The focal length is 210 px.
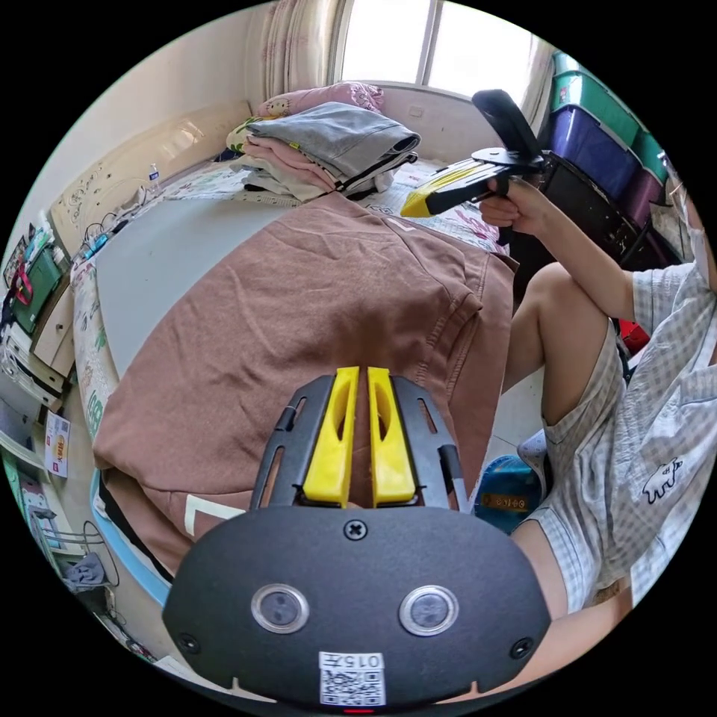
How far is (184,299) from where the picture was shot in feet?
0.66

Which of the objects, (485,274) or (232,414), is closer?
(232,414)

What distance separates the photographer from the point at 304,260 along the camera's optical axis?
0.24 metres

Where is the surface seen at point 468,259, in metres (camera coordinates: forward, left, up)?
(0.293, -0.176, 0.174)

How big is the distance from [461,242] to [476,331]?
226 mm

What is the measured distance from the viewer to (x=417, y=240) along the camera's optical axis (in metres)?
0.30

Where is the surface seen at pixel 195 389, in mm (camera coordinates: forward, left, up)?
(156, 153, -22)

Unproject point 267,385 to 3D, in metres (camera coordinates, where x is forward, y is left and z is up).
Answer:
(0.160, 0.076, -0.016)

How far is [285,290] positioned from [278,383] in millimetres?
110

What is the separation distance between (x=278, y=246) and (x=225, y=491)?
0.945 ft

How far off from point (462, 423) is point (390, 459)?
129 mm

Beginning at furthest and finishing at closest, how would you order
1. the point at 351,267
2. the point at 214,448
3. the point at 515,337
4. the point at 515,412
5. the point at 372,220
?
the point at 515,412
the point at 515,337
the point at 372,220
the point at 351,267
the point at 214,448

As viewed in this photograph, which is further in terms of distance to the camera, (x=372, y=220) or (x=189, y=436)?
(x=372, y=220)

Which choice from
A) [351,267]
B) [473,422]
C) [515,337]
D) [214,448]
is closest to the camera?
[214,448]

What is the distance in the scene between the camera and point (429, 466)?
0.221 feet

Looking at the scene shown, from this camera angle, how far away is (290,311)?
0.20 metres

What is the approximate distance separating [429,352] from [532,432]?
0.94 metres

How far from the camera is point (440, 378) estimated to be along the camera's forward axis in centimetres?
18.7

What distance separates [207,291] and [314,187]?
0.37m

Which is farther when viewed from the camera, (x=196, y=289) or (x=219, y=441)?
(x=196, y=289)

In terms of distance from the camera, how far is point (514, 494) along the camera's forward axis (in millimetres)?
415

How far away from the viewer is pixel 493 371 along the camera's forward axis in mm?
200

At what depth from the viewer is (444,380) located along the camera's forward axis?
18.7 centimetres
